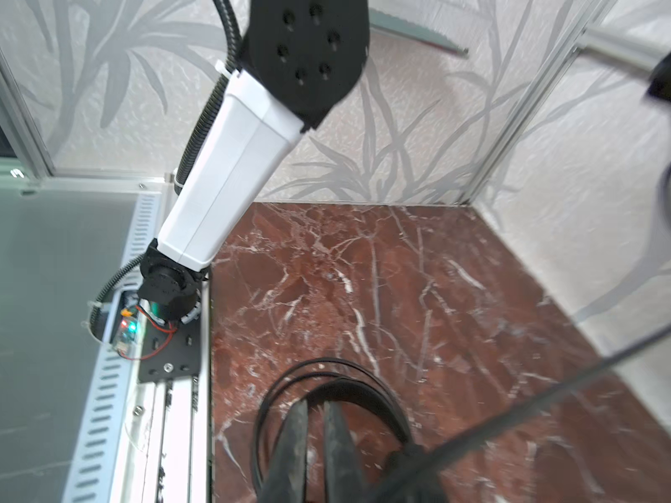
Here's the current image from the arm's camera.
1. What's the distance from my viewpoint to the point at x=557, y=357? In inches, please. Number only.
21.7
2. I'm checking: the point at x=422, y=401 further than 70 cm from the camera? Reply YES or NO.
NO
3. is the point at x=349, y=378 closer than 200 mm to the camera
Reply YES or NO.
NO
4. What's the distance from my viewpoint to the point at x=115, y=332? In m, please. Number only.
0.351
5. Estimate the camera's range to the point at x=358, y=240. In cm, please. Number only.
61.5
